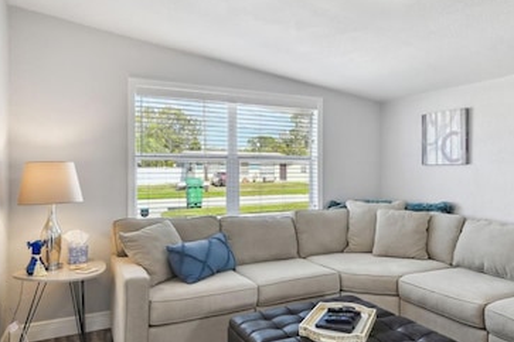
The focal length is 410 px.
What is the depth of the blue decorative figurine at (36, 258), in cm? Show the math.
Edge pixels: (34, 239), (35, 275)
Real span ≈ 23.8 cm
Apparent span = sqrt((35 - 34)^2 + (275 - 239)^2) = 36 px
Distance = focal length * real span / apparent span = 410 * 23.8 / 36 = 271.1 cm
